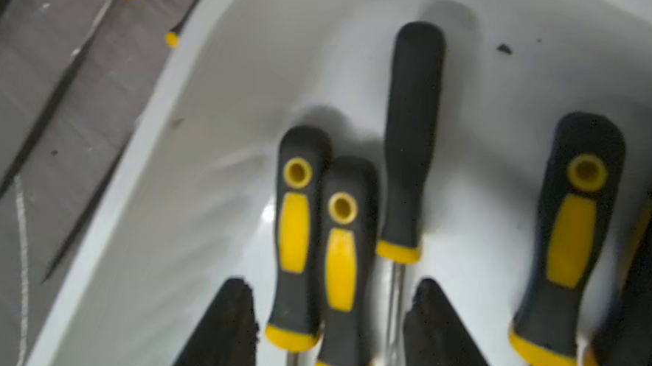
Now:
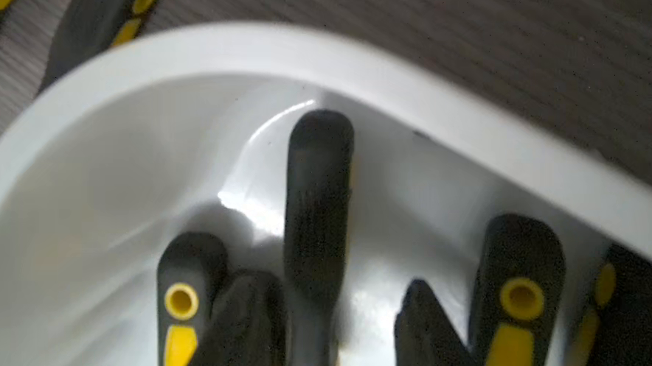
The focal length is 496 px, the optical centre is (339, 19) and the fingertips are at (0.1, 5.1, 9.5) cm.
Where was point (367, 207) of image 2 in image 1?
[451, 119]
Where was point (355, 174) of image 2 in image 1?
[446, 79]
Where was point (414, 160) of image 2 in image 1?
[494, 76]
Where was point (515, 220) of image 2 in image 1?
[583, 116]
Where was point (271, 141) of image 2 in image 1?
[372, 56]
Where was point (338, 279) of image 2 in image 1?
[428, 163]
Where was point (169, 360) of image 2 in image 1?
[284, 222]
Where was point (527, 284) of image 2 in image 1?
[592, 160]
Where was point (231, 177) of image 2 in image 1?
[337, 85]
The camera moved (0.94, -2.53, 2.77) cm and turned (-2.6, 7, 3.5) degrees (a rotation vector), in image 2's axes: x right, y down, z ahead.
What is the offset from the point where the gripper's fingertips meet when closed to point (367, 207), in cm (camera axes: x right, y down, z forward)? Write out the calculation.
Same point in image 1: (451, 119)
Lens distortion: small
With the camera's turn undone = (451, 119) rotated by (2.6, -7, -3.5) degrees = (393, 89)
Parallax in y = 89 - 207 = -118 px
Pixels from centre = 89 - 19 = 70 px
Depth = (focal length · move down - pixels from centre · move ahead) / parallax = (496 · (-2.53) - 70 · 2.77) / (-118) = (-1254.88 - 193.9) / (-118) = -1448.78 / (-118) = 12.3 cm
Right of the camera ≈ 0.7 cm
Down from the camera ≈ 4.3 cm
From the fingertips = (right, down, depth) - fingertips = (0.7, 4.3, 12.3) - (0.1, 5.1, 9.5) = (0.6, -0.8, 2.8) cm
Is that point where the fingertips would close? no
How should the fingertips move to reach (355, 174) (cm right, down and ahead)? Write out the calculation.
Same point in image 1: (446, 79)
Lens distortion: small
With the camera's turn undone = (446, 79) rotated by (2.6, -7, -3.5) degrees = (386, 51)
Parallax in y = 51 - 174 = -123 px
Pixels from centre = 51 - 19 = 32 px
Depth = (focal length · move down - pixels from centre · move ahead) / parallax = (496 · (-2.53) - 32 · 2.77) / (-123) = (-1254.88 - 88.64) / (-123) = -1343.52 / (-123) = 10.9 cm
Right of the camera ≈ 0.4 cm
Down from the camera ≈ 3.2 cm
From the fingertips = (right, down, depth) - fingertips = (0.4, 3.2, 10.9) - (0.1, 5.1, 9.5) = (0.3, -1.9, 1.4) cm
Is that point where the fingertips would close? no
